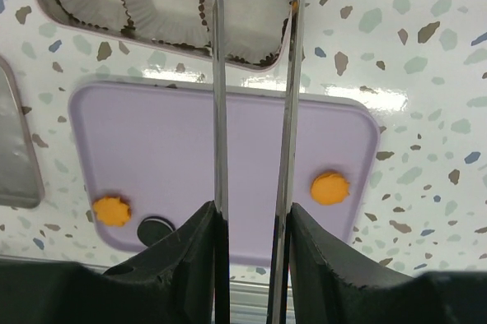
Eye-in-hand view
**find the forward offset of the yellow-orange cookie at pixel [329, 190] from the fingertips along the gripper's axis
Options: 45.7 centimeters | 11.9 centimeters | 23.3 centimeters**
11.9 centimeters

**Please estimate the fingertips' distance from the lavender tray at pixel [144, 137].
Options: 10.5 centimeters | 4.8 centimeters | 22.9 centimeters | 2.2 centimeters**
22.9 centimeters

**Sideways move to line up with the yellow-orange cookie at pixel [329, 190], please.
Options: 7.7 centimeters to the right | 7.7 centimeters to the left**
7.7 centimeters to the right

